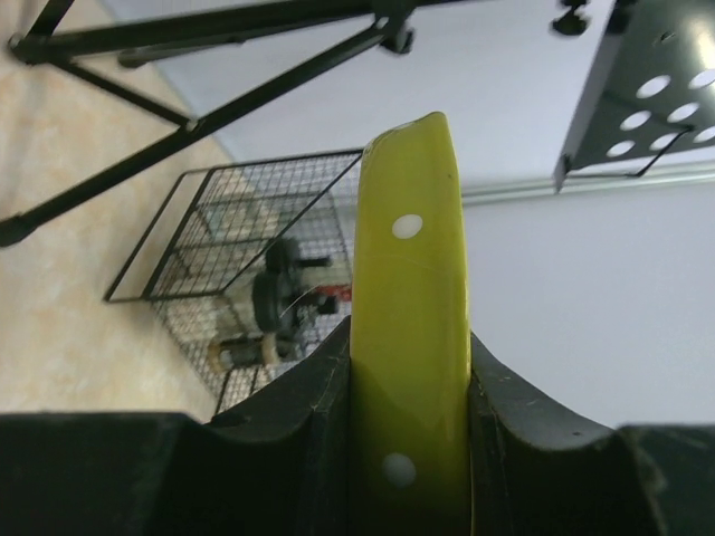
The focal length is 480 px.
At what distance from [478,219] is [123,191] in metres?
0.647

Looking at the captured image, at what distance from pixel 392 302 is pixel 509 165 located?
2.763ft

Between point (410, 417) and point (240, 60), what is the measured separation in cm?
61.7

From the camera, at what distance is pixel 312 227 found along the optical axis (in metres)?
0.579

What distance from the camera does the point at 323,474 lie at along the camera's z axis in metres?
0.067

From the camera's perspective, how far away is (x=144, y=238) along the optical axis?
533mm

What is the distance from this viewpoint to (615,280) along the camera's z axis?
84.3 cm

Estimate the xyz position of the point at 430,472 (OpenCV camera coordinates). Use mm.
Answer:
(14, 38, 89)

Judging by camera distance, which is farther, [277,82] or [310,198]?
[310,198]

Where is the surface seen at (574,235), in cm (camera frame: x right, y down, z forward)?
(41.7, -6.3, 88.9)

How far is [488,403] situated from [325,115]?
2.288ft

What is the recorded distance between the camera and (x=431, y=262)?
0.342ft

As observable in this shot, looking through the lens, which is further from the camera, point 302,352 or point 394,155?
point 302,352

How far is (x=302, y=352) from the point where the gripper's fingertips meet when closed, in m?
0.430

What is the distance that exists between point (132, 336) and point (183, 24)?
0.297 meters

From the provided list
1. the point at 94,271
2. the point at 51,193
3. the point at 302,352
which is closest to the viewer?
the point at 51,193

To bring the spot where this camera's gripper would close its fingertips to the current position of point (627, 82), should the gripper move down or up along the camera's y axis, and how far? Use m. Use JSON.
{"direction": "up", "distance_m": 0.162}

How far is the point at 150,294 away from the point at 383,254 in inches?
15.74

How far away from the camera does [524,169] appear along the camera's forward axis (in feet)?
2.912

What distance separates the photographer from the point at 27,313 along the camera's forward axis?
15.06 inches

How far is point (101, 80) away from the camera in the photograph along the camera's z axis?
0.369m

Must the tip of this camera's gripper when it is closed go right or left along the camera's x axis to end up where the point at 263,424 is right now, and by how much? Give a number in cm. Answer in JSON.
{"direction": "left", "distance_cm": 2.8}

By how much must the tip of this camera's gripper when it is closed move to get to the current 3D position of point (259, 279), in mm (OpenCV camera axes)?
(-110, -8, 340)

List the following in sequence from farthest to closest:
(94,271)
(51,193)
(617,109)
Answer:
(94,271)
(51,193)
(617,109)

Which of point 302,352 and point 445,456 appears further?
point 302,352

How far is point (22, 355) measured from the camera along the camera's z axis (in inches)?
14.74

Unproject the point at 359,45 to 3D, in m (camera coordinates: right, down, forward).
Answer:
(0.002, -0.154, 0.333)
